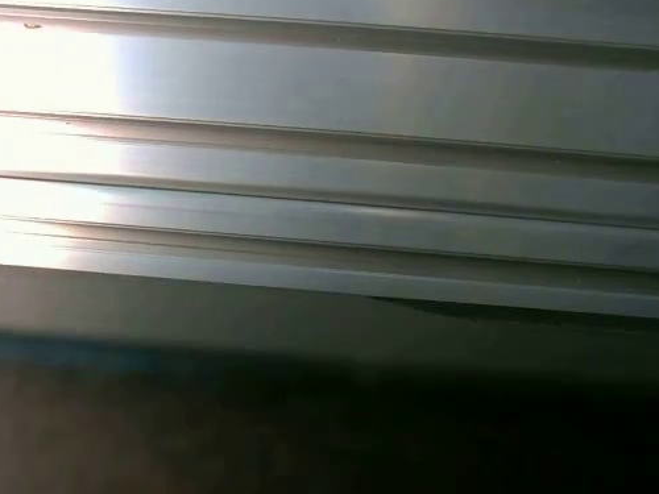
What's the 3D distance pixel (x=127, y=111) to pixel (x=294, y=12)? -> 2.8 inches
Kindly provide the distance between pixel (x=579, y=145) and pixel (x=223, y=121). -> 5.1 inches
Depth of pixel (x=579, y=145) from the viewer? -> 7.6 inches
